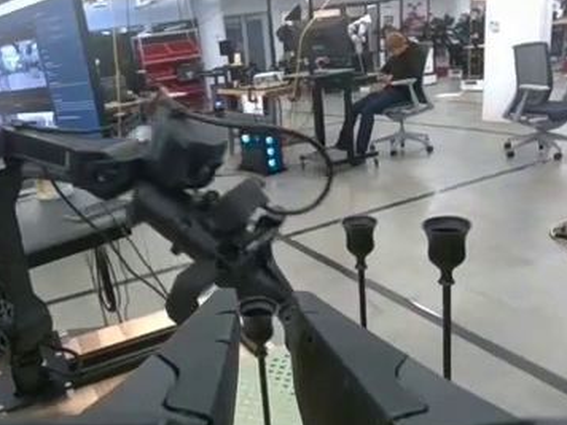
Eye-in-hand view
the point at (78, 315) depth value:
271 cm
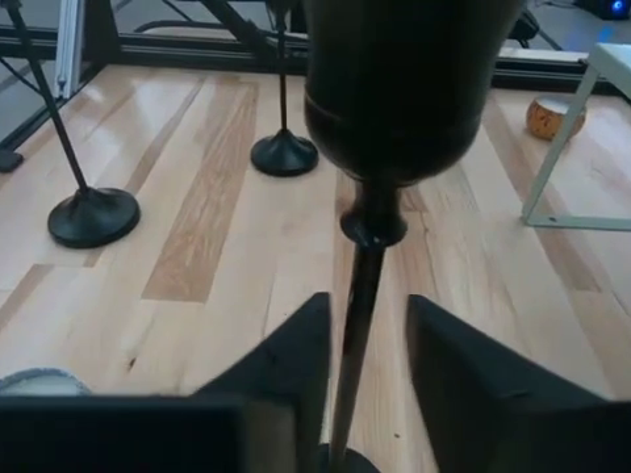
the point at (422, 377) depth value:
9 cm
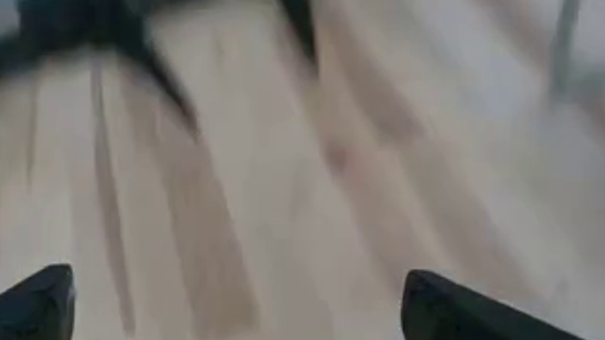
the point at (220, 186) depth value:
50 cm
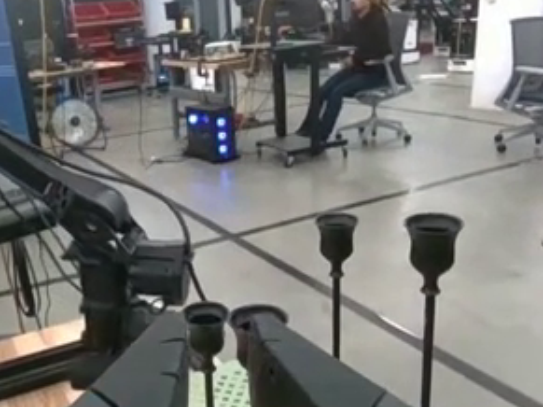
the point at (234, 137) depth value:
524 cm
